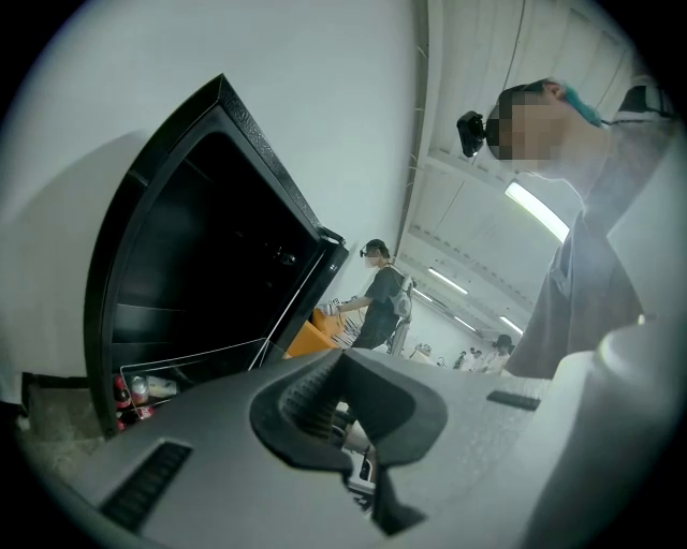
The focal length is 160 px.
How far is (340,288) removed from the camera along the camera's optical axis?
206.1 cm

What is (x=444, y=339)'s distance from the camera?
4722mm

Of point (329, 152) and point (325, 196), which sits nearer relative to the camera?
point (329, 152)

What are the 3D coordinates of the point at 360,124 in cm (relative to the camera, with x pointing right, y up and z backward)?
(9.4, 82.0, -70.0)

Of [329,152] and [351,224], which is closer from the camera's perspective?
[329,152]

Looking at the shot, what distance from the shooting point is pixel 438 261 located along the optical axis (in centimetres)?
349.4

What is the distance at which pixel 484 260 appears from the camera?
8.148 feet

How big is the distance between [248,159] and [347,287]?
86.89 inches

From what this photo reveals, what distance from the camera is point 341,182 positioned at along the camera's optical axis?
0.892 m

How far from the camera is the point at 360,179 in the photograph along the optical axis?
1.031 m

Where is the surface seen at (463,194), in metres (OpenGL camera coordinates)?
(1.599, 1.056, -1.737)

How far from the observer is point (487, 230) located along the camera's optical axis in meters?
1.911

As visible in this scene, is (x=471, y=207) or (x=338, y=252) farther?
(x=471, y=207)

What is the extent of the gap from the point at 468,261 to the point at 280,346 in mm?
3666

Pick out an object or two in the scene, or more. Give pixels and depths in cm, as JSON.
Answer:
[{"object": "fridge", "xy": [193, 279], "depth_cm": 38.3}]

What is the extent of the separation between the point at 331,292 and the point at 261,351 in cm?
144.9

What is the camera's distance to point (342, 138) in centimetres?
67.7

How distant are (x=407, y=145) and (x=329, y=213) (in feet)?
4.119
